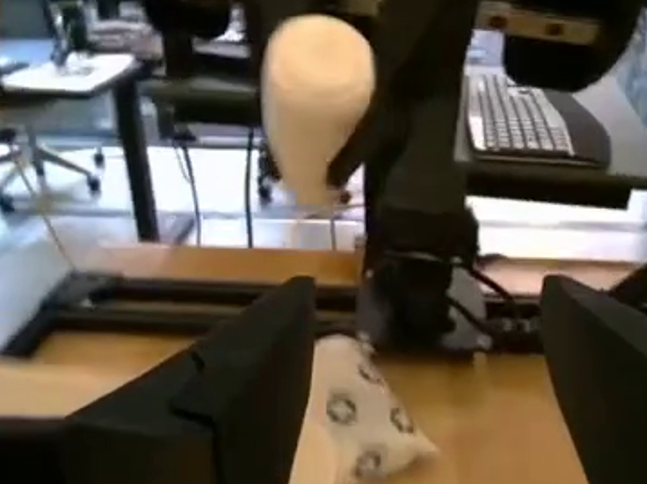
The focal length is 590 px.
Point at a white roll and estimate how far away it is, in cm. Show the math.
Position in the image: (321, 60)
Edges: (264, 97), (356, 123)
Apparent span = sqrt((356 - 264)^2 + (123 - 97)^2) = 96 px
Physical span: about 2.8 cm
Distance from the camera = focal length * physical span / apparent span = 590 * 2.8 / 96 = 17.2 cm
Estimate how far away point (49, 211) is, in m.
2.595
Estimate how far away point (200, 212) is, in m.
2.586
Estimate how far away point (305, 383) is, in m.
0.095
